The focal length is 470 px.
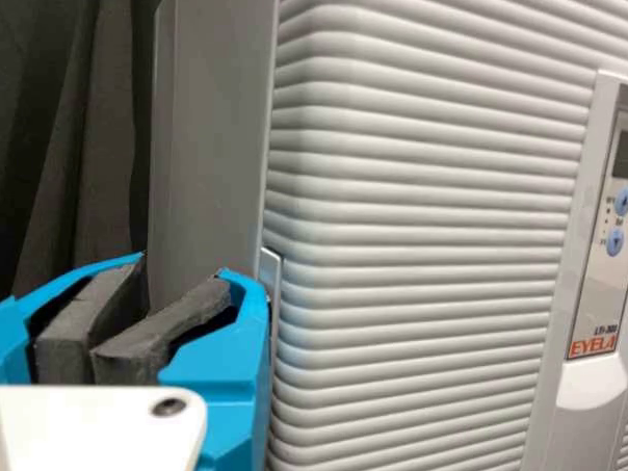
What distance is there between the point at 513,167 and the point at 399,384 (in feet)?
0.294

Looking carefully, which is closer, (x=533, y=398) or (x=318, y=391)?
(x=318, y=391)

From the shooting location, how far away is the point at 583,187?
0.195 metres

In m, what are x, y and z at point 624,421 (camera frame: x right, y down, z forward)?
(0.165, 0.099, 0.249)

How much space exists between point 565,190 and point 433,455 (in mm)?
118

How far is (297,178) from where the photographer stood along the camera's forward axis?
14.8cm

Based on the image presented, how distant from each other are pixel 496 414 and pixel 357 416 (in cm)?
7.0

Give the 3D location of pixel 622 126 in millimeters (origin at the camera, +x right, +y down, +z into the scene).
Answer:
(132, -47, 202)

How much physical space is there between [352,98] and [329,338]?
0.077 metres

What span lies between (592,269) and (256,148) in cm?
15.9

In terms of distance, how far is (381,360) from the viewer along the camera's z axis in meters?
0.165

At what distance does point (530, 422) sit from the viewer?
20.9cm

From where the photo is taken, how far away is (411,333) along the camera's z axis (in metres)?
0.169

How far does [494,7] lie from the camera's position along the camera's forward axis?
0.156 metres

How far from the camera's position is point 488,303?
0.182 metres

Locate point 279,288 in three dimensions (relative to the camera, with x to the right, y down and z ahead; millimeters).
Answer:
(-12, 18, 157)

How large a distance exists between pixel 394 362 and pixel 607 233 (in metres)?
0.121

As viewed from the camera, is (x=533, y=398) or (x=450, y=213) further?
(x=533, y=398)

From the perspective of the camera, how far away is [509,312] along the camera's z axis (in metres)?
0.189

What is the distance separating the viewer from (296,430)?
0.160 metres
